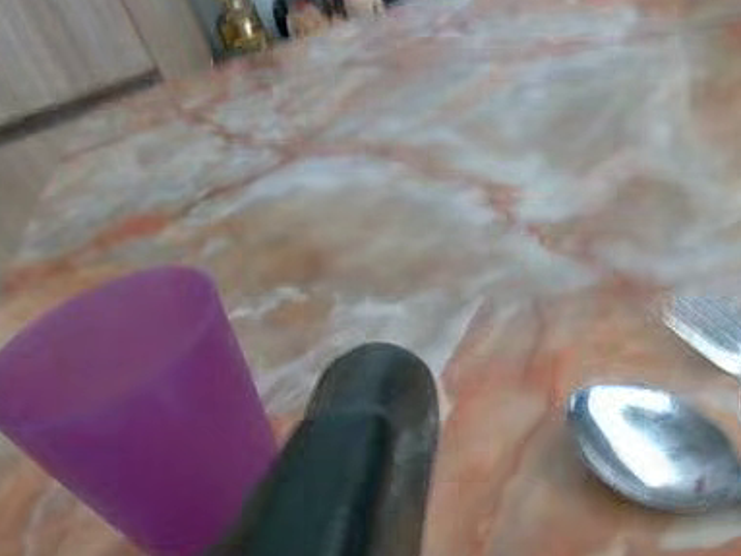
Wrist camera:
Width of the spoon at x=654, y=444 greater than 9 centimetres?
no
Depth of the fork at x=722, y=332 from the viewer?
28.1 centimetres
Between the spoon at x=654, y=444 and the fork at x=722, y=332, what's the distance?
7.3 centimetres
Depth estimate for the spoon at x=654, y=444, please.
22.9 centimetres
